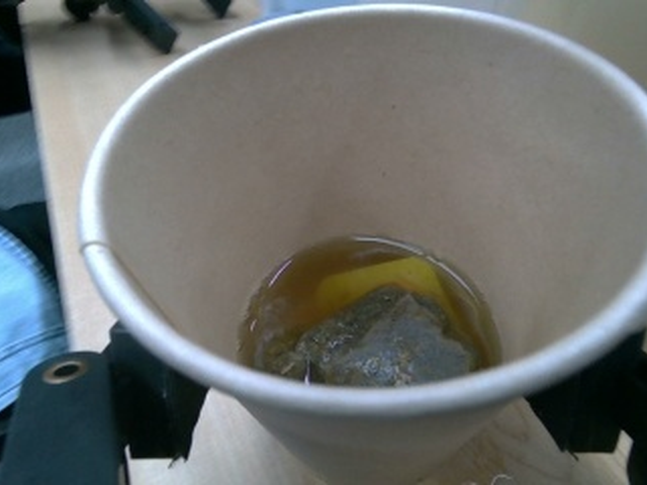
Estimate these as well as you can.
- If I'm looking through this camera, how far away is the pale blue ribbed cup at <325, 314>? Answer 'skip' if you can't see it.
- skip
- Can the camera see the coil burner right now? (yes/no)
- No.
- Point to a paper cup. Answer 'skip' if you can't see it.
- <225, 182>
